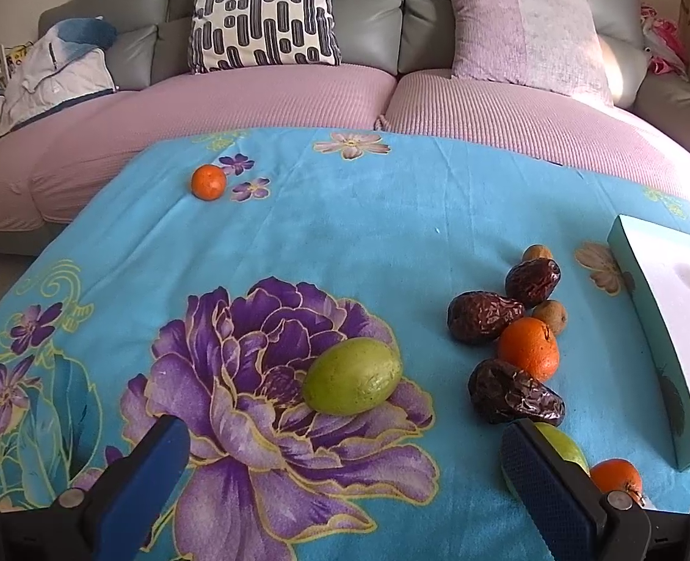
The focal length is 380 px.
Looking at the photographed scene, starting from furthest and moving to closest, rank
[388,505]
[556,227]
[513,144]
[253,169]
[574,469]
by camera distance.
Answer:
[513,144], [253,169], [556,227], [388,505], [574,469]

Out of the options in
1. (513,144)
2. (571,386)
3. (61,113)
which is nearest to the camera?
(571,386)

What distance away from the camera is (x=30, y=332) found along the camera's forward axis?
0.216 meters

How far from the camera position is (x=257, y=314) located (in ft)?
0.778

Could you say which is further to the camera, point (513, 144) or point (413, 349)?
point (513, 144)

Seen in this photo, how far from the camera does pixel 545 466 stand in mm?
77

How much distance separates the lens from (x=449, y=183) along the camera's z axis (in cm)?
36.4

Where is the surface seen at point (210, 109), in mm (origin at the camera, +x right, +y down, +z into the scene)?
(-235, -306, 586)

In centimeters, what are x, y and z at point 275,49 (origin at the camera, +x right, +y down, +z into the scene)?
(-16.3, -55.7, 76.5)

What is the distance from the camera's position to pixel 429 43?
84.8 centimetres

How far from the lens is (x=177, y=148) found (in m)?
0.440

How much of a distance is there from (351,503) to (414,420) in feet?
0.183

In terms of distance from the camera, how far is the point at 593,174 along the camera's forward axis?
40.5cm

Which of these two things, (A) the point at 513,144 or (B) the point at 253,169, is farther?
(A) the point at 513,144

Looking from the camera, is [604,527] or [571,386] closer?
[604,527]

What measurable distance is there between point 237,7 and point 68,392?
93.1 cm

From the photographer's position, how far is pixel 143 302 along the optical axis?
0.244 meters

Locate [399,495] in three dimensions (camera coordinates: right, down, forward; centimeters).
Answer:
(2.6, 10.2, 15.6)

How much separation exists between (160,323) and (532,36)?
2.985 feet

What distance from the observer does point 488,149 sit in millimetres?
425

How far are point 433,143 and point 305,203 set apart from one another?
0.203 metres

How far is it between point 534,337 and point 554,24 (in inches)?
34.61

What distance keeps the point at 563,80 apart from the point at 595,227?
1.889 ft
